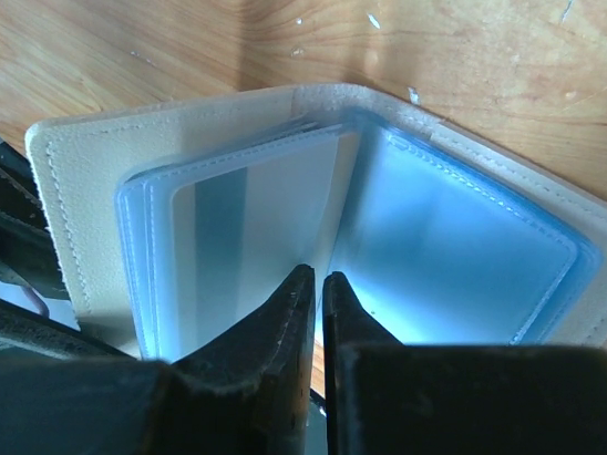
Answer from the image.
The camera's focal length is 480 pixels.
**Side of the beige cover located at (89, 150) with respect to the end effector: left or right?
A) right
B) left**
B

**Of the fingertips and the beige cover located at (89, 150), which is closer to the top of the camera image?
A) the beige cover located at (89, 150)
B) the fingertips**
A

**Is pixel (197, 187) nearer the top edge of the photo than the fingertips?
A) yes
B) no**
A

